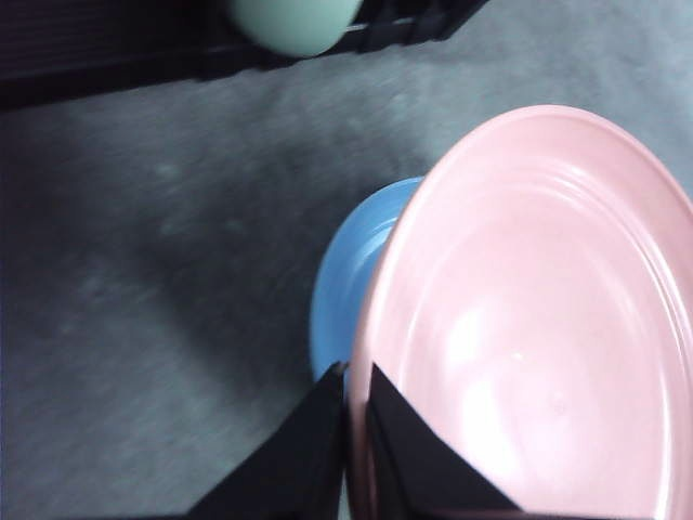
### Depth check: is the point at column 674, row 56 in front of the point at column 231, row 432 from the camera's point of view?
no

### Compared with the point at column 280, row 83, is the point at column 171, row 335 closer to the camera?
yes

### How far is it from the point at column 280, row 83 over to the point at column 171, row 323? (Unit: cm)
16.1 cm

